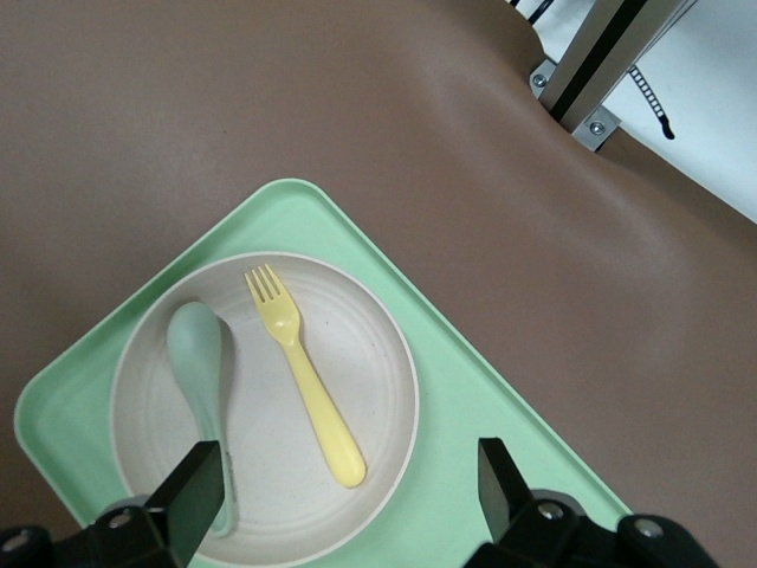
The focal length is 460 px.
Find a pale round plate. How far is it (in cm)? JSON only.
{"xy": [296, 515], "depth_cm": 30.1}
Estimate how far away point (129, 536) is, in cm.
10.0
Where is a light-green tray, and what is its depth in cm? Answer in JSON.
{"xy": [432, 525], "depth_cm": 30.4}
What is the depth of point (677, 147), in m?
0.363
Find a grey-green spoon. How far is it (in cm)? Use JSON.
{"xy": [193, 342], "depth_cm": 29.8}
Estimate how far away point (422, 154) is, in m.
0.360
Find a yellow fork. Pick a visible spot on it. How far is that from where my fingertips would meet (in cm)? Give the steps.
Where the fingertips would meet: pixel (351, 452), depth ≈ 16.4 cm
Yellow fork: pixel (277, 308), depth ≈ 31.9 cm
Ahead = object depth - fingertip depth = 31.9 - 16.4 = 15.5 cm
Right of the fingertips ≈ -6.2 cm
Down from the fingertips ≈ -4.4 cm
Distance = √(ahead² + right² + down²) = √(15.5² + (-6.2)² + (-4.4)²) = 17.3 cm
